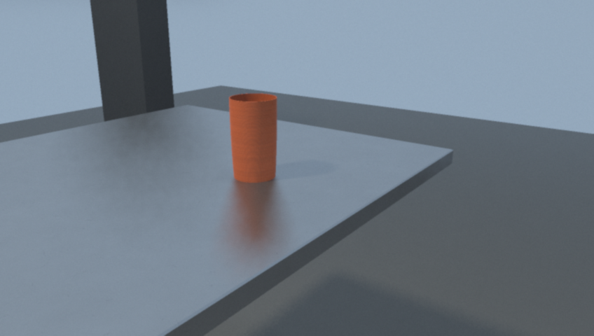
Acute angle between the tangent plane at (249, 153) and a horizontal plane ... 88 deg
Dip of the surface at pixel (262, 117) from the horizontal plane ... 90 deg
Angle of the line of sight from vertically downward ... 72 deg
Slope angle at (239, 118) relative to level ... 90 deg
